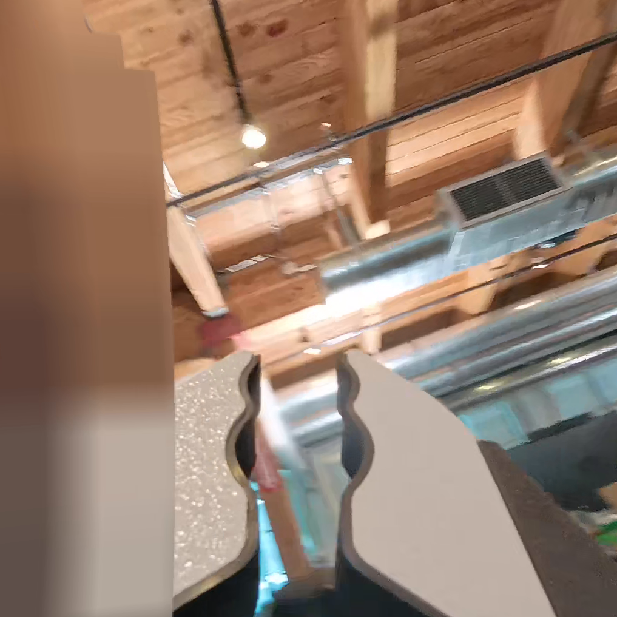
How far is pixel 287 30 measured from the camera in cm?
260.4

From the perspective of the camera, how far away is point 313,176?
3412 millimetres

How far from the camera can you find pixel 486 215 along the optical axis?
114.99 inches

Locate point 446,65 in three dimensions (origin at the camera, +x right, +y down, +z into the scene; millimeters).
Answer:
(769, -1309, 3058)

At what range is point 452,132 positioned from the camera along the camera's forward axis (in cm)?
348.3

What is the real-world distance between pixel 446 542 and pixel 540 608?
0.015m

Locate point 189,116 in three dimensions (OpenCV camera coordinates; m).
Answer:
(-0.632, -0.956, 2.766)

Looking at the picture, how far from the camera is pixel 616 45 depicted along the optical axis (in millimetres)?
3313

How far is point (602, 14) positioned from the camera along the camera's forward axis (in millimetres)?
2738

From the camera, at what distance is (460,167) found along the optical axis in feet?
12.490

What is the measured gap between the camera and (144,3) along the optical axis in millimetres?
2295

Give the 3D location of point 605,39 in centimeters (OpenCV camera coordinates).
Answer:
(133.7, -116.4, 249.8)

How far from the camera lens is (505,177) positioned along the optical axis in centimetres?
305.3
